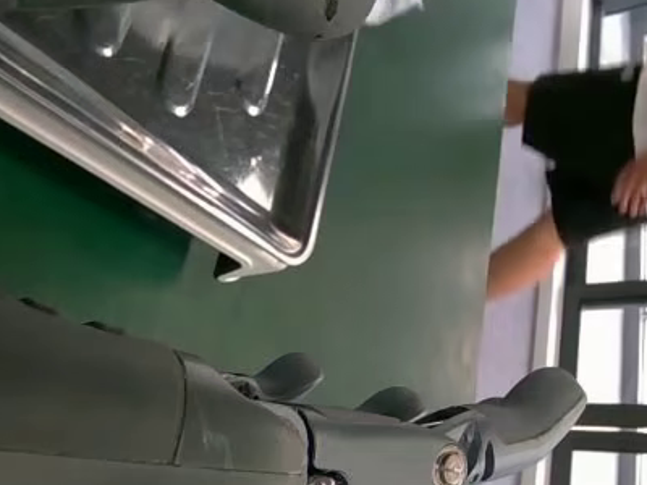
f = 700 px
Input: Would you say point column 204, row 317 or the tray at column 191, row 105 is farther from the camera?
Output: It would be point column 204, row 317.
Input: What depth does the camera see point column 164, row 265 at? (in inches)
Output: Close to 14.6 in.
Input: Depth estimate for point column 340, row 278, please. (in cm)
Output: Roughly 49.9 cm.
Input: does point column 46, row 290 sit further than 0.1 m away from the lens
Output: Yes
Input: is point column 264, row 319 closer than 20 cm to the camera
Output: No
